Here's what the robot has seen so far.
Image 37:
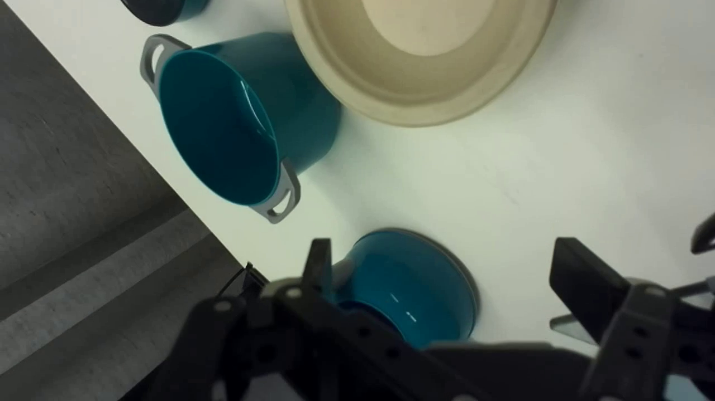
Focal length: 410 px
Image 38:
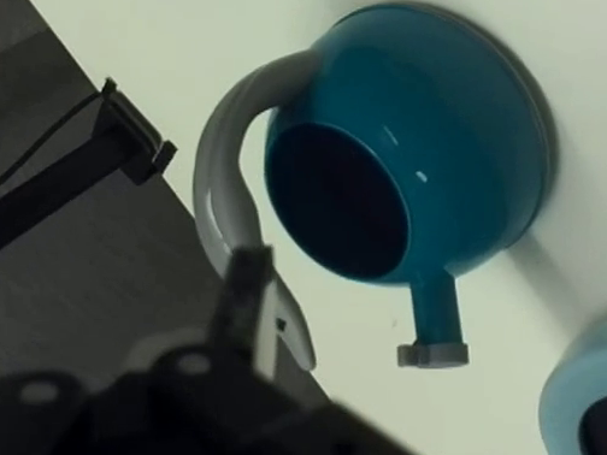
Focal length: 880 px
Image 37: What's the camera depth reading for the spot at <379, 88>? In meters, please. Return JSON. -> {"value_m": 0.252}
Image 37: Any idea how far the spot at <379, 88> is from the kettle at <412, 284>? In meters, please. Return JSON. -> {"value_m": 0.141}
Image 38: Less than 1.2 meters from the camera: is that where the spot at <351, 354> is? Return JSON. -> {"value": true}
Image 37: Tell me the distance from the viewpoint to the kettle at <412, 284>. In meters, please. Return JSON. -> {"value_m": 0.299}
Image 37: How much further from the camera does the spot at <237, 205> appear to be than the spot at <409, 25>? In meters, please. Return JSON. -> {"value_m": 0.208}
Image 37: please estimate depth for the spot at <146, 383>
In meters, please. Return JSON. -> {"value_m": 0.412}
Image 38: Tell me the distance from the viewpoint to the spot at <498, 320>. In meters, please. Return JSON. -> {"value_m": 0.438}
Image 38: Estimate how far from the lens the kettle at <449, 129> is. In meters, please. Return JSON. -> {"value_m": 0.326}
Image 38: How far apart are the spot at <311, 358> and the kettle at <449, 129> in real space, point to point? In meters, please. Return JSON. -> {"value_m": 0.098}
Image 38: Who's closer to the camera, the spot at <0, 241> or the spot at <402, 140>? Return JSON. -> {"value": "spot at <402, 140>"}
